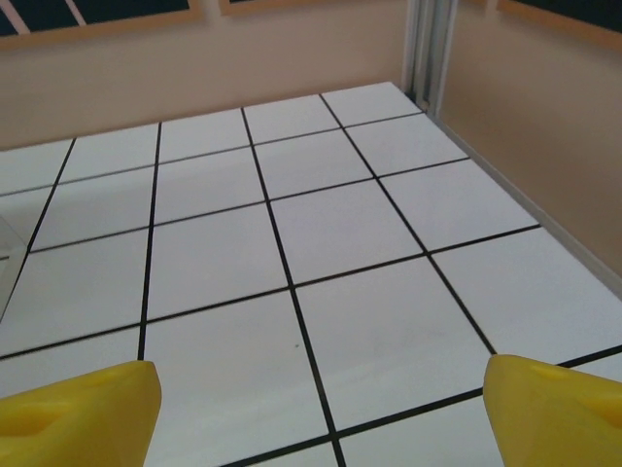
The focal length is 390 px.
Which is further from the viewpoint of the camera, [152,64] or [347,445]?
[152,64]

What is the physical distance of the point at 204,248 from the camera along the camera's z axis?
29.8 centimetres

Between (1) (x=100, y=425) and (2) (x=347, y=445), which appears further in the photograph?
(2) (x=347, y=445)

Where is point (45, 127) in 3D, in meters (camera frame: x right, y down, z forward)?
(-0.309, -0.128, 0.443)

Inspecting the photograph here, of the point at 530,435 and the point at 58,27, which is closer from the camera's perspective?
the point at 530,435

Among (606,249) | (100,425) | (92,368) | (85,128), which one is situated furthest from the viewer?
(85,128)

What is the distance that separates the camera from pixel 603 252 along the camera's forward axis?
1.011 feet

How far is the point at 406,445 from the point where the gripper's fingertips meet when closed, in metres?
0.123

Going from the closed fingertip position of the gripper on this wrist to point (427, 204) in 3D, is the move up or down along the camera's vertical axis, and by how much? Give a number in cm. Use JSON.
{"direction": "up", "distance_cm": 6.1}

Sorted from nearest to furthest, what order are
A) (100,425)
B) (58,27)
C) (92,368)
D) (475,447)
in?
(100,425) < (475,447) < (92,368) < (58,27)

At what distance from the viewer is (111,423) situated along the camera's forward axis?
2.90 inches

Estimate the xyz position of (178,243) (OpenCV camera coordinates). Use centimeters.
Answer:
(-10.5, 0.5, 30.4)

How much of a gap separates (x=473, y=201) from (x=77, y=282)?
314 millimetres

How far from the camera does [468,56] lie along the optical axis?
1.403 ft

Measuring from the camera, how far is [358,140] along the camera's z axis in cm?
39.9

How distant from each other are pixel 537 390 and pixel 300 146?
35.4cm

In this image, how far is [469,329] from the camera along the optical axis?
0.753ft

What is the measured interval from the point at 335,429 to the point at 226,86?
40.7cm

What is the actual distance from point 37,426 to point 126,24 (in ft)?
1.445

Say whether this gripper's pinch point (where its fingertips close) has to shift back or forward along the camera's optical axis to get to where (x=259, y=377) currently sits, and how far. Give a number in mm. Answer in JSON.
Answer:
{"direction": "forward", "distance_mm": 124}

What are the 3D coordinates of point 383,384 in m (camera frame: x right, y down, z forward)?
(0.040, 0.080, 0.209)

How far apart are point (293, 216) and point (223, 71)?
0.242 m

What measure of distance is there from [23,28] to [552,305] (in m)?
0.522

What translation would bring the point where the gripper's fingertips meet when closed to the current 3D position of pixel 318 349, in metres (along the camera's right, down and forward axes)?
(0.002, 0.032, 0.135)

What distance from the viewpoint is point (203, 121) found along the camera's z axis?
45.5cm

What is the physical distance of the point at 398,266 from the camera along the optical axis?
10.64 inches

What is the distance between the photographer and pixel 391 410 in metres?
0.199
